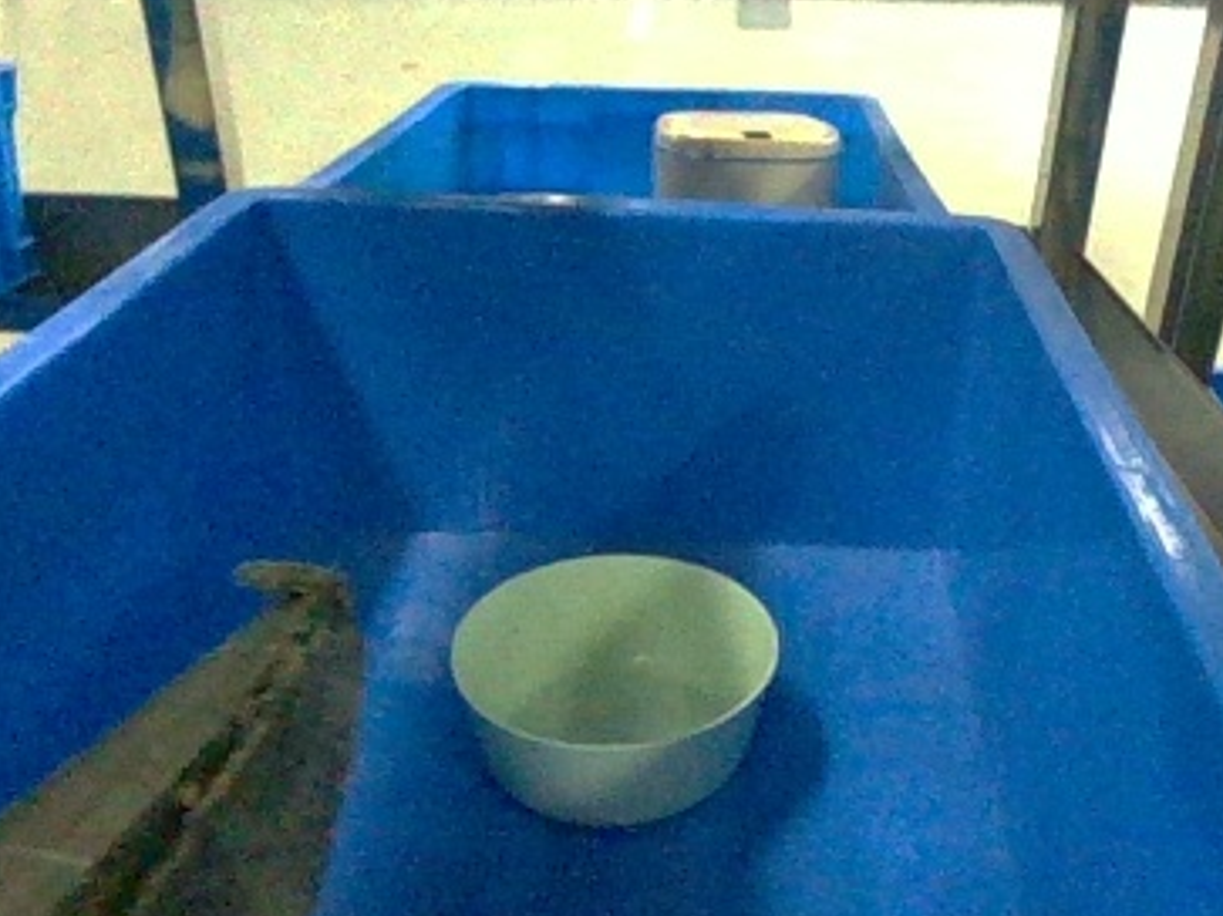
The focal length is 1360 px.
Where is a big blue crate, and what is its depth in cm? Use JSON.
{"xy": [1106, 597], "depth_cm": 38.2}
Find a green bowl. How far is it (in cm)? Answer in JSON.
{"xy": [611, 678], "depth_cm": 54.4}
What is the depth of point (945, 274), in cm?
59.9
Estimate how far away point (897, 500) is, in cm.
63.9
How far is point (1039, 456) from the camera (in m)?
0.470
